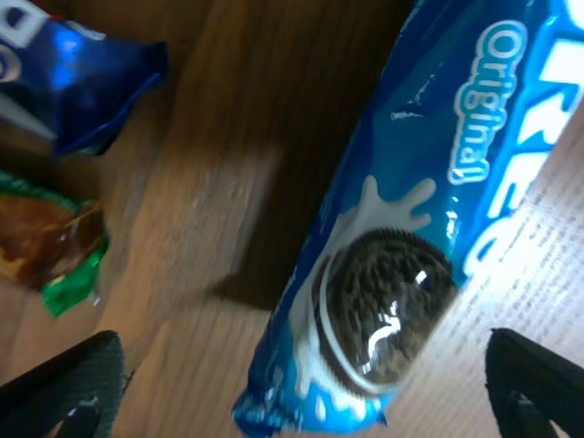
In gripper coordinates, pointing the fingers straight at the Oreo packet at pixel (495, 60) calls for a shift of 4 centimetres right and 7 centimetres up.
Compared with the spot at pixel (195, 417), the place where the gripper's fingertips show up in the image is higher.
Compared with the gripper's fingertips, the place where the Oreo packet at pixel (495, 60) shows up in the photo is higher.
